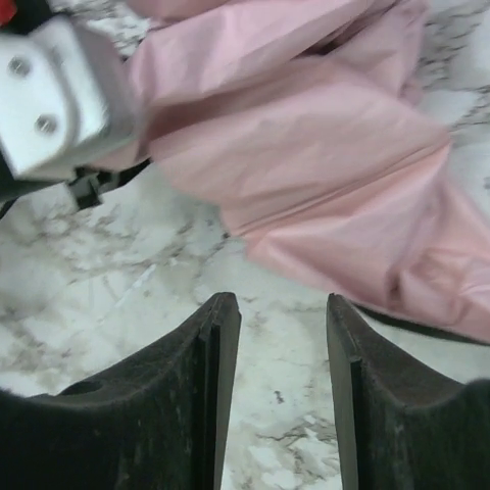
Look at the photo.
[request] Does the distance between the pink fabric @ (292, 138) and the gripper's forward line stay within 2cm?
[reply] yes
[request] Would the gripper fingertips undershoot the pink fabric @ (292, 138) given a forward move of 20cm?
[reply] no
